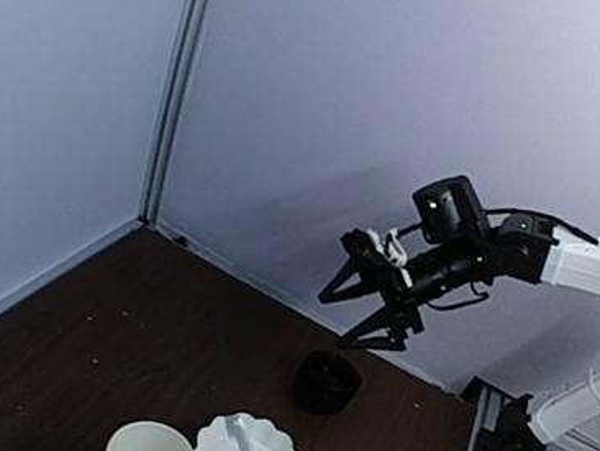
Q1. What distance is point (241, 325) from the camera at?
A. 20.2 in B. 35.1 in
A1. B. 35.1 in

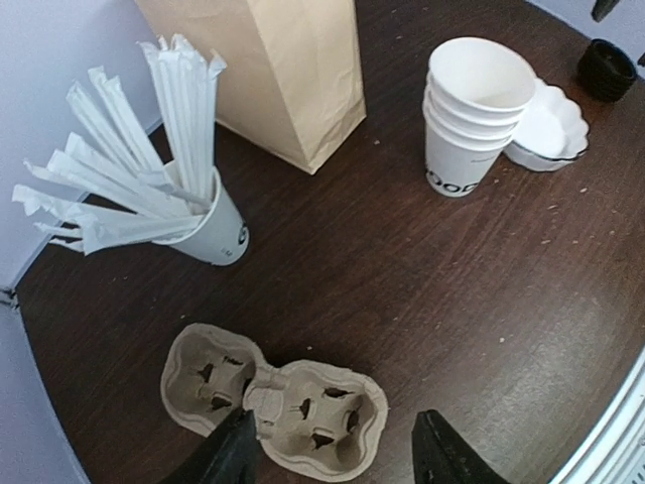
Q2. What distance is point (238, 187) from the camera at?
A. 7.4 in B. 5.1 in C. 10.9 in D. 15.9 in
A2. D. 15.9 in

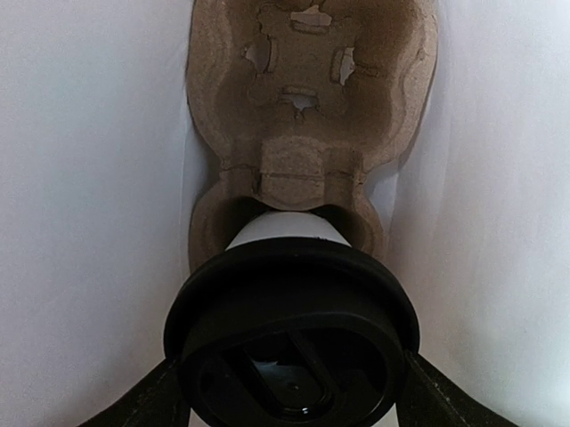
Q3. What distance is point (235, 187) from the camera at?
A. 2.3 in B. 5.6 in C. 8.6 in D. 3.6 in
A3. B. 5.6 in

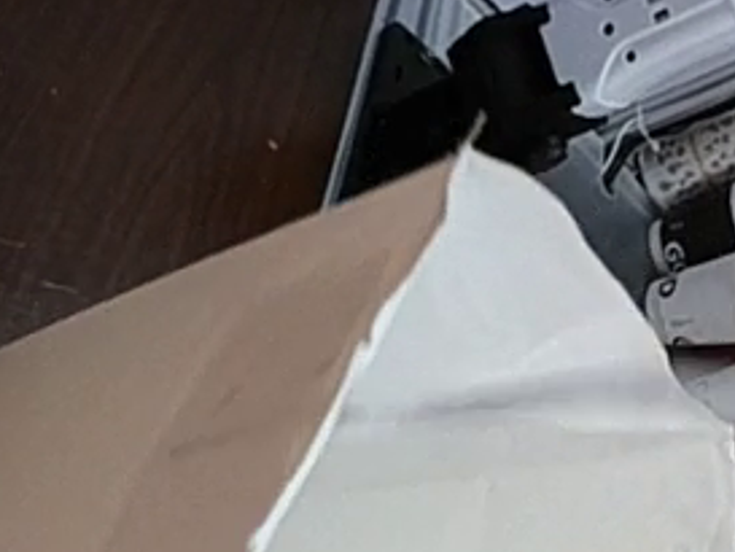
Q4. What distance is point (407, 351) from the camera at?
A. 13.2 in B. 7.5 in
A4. B. 7.5 in

